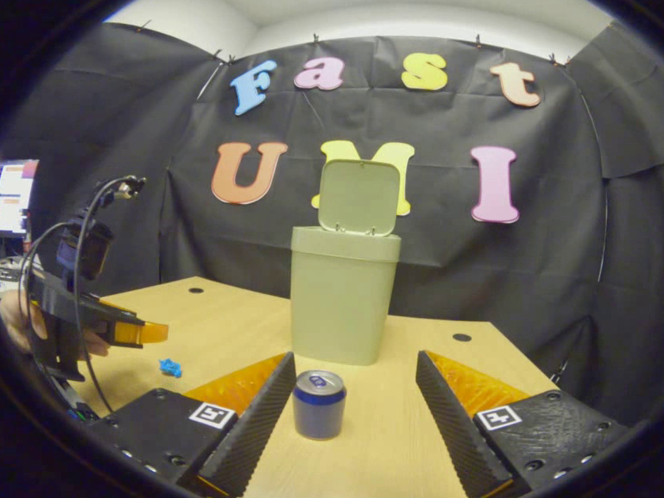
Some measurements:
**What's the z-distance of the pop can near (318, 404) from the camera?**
0.228 meters.

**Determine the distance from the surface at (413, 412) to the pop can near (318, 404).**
0.190 meters.

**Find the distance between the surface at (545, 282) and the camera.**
0.606 meters.

